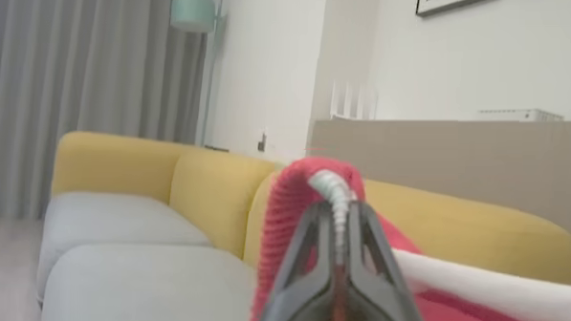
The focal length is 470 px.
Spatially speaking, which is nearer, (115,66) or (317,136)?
(317,136)

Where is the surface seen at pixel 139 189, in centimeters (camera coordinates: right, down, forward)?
(-81.9, 16.8, 273.3)

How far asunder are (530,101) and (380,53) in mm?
861

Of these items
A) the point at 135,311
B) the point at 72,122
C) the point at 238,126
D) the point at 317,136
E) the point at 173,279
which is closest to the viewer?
the point at 135,311

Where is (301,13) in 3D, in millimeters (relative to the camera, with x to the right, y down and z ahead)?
(80, -695, 2249)

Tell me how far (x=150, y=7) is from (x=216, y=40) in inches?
21.69

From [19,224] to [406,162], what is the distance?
2.641m

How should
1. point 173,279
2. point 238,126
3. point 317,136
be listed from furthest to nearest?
point 238,126 → point 317,136 → point 173,279

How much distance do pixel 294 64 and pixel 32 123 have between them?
2.019 meters

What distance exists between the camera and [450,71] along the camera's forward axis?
1.689m

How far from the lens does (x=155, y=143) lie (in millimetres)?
2856

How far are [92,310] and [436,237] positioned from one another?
2.329 feet

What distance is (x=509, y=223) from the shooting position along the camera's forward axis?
2.657ft

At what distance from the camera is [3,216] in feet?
10.621

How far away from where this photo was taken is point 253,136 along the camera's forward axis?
262.1cm

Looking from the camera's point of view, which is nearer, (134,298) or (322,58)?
(134,298)

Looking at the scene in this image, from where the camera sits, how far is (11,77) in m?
3.234

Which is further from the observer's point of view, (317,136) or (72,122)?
(72,122)

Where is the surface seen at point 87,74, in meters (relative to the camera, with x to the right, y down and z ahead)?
(-1.367, -0.599, 3.419)

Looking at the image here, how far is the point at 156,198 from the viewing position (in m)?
2.759

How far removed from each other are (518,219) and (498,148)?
1.151 feet

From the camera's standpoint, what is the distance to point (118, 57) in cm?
349.3

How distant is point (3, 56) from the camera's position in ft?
10.510
